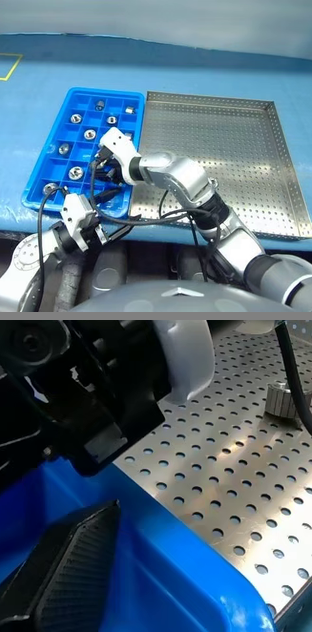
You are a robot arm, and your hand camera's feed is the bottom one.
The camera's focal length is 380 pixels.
Which one is deeper in the image, the steel tray at (281, 511) or the point at (221, 578)? Return JSON.
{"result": "steel tray at (281, 511)"}

Distance from the point at (276, 471) to the steel tray at (281, 511), in centimeters? Return JSON.
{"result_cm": 4.1}

I need the actual distance from the point at (193, 375) to the point at (221, 578), not the on-screen one. I need it in centimeters. Return JSON.
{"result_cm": 5.7}

Out of the point at (194, 419) and the point at (276, 471), which is closer in? Return JSON.
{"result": "point at (276, 471)"}

Tell me the distance from the viewpoint to the point at (245, 460). I need it in centimeters. Return JSON.
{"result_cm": 28.2}

Find the distance between the point at (73, 441) and the camera. I need it in centimeters. Return JSON.
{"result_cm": 9.5}

